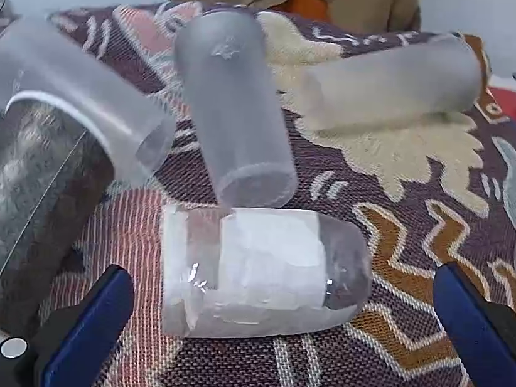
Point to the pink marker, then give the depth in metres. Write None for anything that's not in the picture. None
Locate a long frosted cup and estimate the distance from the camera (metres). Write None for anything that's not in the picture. column 395, row 84, 0.347 m
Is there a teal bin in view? no
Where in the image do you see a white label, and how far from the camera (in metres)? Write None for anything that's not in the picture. column 263, row 273, 0.169 m
